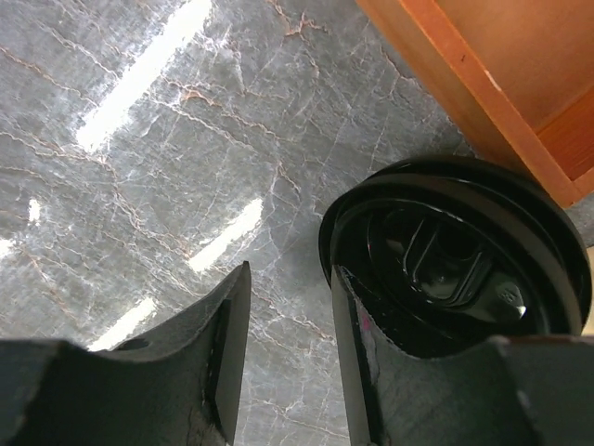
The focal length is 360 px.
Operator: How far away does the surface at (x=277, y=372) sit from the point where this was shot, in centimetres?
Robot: It's 20.4 centimetres away.
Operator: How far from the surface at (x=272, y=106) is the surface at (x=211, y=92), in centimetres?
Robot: Just about 2.6 centimetres.
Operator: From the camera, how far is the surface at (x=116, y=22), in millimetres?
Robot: Approximately 144 millimetres.
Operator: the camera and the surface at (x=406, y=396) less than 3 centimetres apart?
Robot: No.
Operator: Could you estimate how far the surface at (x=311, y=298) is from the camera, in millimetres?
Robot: The depth is 184 millimetres.
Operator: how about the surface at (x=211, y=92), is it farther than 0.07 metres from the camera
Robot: Yes.
